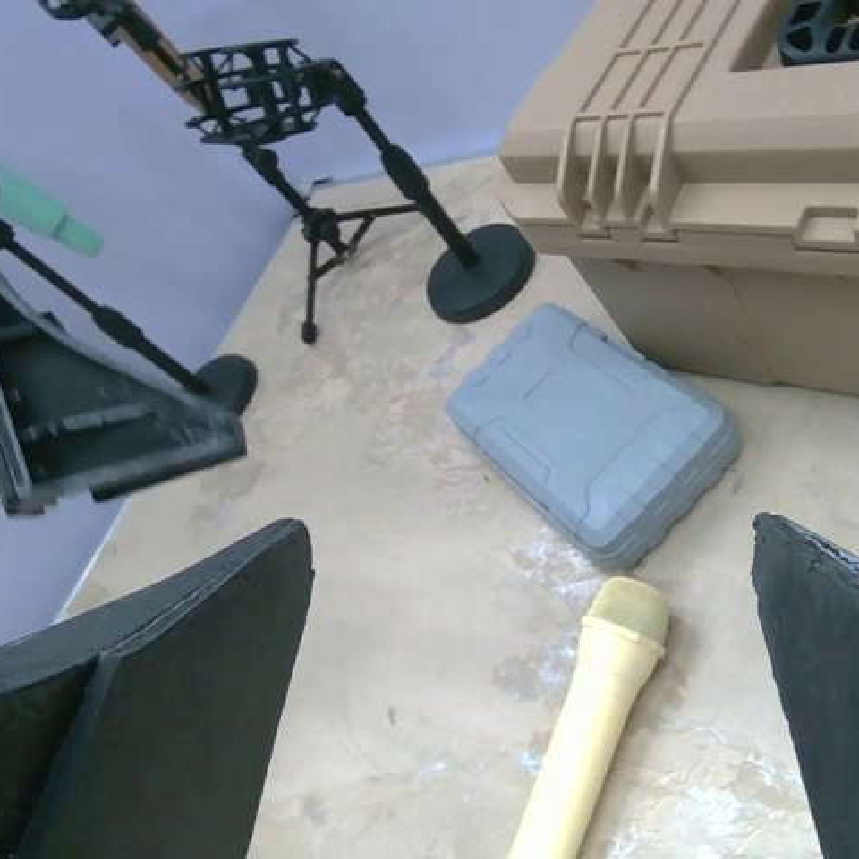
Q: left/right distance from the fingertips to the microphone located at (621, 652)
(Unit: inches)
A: right by 2
